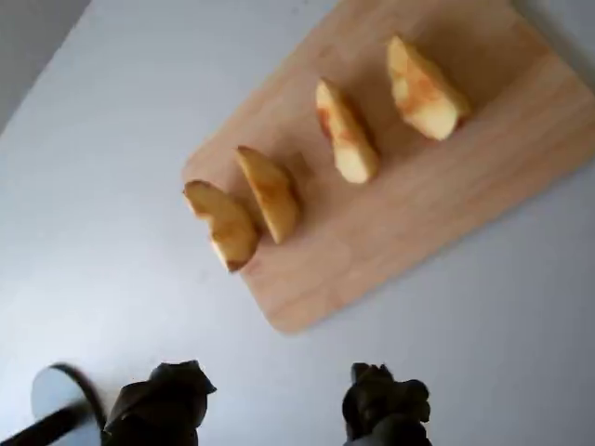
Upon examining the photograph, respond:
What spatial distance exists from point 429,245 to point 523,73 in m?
0.10

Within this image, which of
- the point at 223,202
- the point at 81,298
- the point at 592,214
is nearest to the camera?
the point at 592,214

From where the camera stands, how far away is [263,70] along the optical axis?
0.24 m

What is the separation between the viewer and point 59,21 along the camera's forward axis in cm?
32.5

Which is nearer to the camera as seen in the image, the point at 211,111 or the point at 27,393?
the point at 211,111

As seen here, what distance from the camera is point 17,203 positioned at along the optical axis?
40.1 cm

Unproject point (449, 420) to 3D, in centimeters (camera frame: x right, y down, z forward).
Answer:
(11.4, 11.3, 20.7)

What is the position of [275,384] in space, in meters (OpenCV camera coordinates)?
(0.003, 0.115, 0.264)

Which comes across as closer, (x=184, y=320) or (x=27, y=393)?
(x=184, y=320)

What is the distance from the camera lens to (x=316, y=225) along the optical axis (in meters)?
0.23

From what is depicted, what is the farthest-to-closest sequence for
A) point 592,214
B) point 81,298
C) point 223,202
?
point 81,298
point 223,202
point 592,214

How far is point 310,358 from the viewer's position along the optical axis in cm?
24.8

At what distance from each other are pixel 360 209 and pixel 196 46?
0.19 m

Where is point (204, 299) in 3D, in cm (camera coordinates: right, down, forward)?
(-5.9, 5.0, 28.6)

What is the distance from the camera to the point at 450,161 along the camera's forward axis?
18.9 cm

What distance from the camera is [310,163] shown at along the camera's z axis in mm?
228

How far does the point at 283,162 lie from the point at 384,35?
9.8 centimetres

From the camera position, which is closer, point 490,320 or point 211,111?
point 490,320

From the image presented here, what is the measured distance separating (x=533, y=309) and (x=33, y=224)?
0.48 meters

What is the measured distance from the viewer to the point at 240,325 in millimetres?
273

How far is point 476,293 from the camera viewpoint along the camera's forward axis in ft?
0.63

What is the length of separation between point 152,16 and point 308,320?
0.980 feet

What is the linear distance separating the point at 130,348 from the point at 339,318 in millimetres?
228
